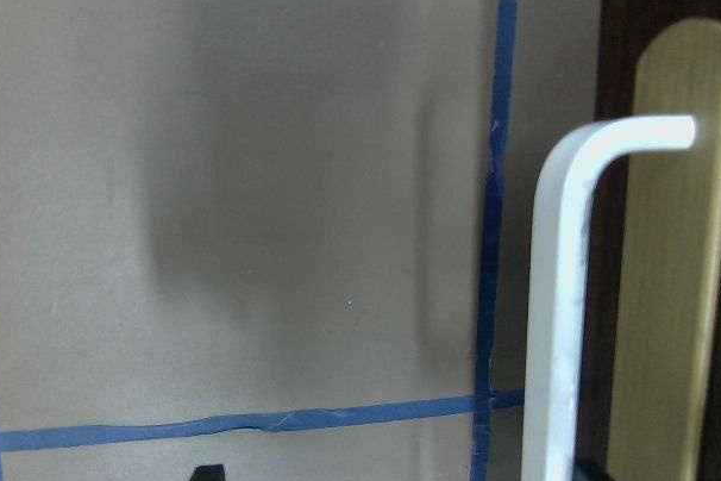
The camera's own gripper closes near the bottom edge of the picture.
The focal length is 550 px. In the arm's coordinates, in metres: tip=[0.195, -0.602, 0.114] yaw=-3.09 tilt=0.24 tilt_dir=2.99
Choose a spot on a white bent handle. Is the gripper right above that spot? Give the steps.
White bent handle: pixel (570, 175)
Where the gripper would land: (317, 353)
Offset right in the picture ≈ 0.057 m
Offset up in the picture ≈ 0.084 m
Picture right, in the arm's axes = (cos(yaw), sin(yaw)) = (cos(-3.09), sin(-3.09)) = (-0.999, -0.052)
Picture up, in the arm's axes = (-sin(yaw), cos(yaw)) = (0.052, -0.999)
Move = offset right × picture right + offset up × picture up = 0.057 × (-0.999, -0.052) + 0.084 × (0.052, -0.999) = (-0.053, -0.087) m
Goal = tip + move = (0.195, -0.602) + (-0.053, -0.087) = (0.142, -0.689) m
Length of the move = √((-0.053)² + (-0.087)²) = 0.102 m
Lined up (within 0.02 m)? 0.102 ≥ 0.02, so no
